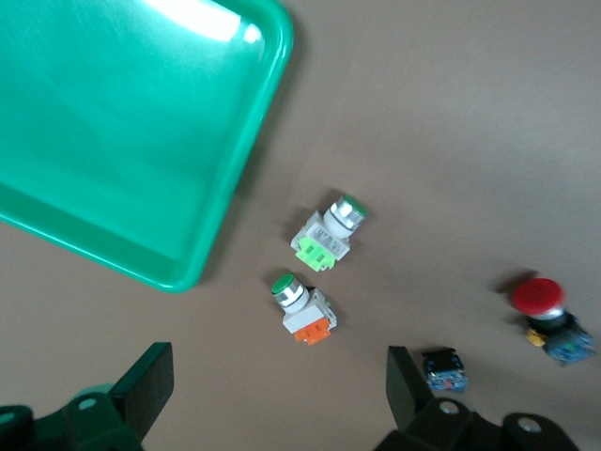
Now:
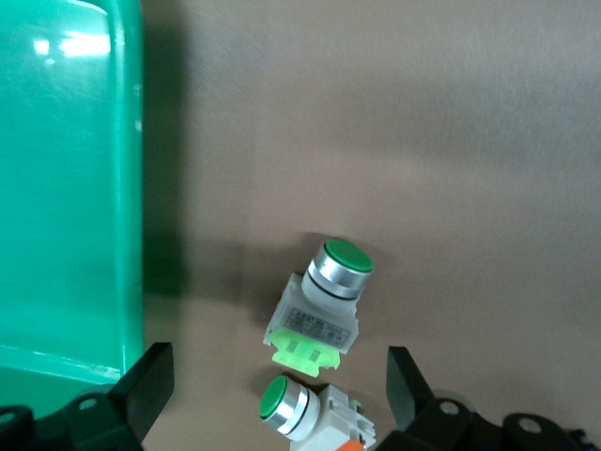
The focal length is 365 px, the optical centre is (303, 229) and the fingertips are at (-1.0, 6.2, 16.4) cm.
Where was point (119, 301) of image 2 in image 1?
[219, 193]
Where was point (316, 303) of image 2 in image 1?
[331, 226]
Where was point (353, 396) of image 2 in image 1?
[327, 299]
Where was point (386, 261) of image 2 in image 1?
[372, 216]
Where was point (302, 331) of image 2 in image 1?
[318, 241]
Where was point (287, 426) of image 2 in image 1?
[287, 302]
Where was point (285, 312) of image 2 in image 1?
[312, 228]
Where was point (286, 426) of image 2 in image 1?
[287, 301]
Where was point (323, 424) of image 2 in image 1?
[310, 304]
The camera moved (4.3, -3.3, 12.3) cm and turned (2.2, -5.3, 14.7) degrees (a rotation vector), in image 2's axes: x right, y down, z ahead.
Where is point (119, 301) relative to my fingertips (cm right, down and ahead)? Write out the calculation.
Same point in image 1: (219, 193)
Lens distortion: small
Without the rotation = (219, 193) rotated by (-2.2, 5.3, -14.7) degrees = (249, 225)
Disparity in x = 249 - 119 = 130 px
Pixels from centre = 249 - 303 = -54 px
Depth = (focal length * move right - pixels from centre * move ahead) / disparity = (365 * 4.3 - (-54) * 12.3) / 130 = (1569.5 - (-664.2)) / 130 = 2233.7 / 130 = 17.2 cm
Right of the camera = (x - centre x) * depth / focal length = (119 - 303) * 17.2 / 365 = -8.7 cm
Down from the camera = (y - centre y) * depth / focal length = (301 - 229) * 17.2 / 365 = 3.4 cm
From the fingertips = (right, down, depth) - fingertips = (-8.7, 3.4, 17.2) - (-1.0, 6.2, 16.4) = (-7.7, -2.8, 0.8) cm
Between the fingers? no
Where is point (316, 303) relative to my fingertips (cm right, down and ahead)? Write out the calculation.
Same point in image 1: (331, 226)
Lens distortion: small
Without the rotation = (331, 226) rotated by (-2.2, 5.3, -14.7) degrees = (365, 228)
Disparity in y = 228 - 303 = -75 px
Pixels from centre = 228 - 229 = -1 px
Depth = (focal length * move down - pixels from centre * move ahead) / disparity = (365 * (-3.3) - (-1) * 12.3) / (-75) = (-1204.5 - (-12.3)) / (-75) = -1192.2 / (-75) = 15.9 cm
Right of the camera = (x - centre x) * depth / focal length = (316 - 303) * 15.9 / 365 = 0.6 cm
Down from the camera = (y - centre y) * depth / focal length = (303 - 229) * 15.9 / 365 = 3.2 cm
From the fingertips = (right, down, depth) - fingertips = (0.6, 3.2, 15.9) - (-1.0, 6.2, 16.4) = (1.6, -3.0, -0.5) cm
Between the fingers? no
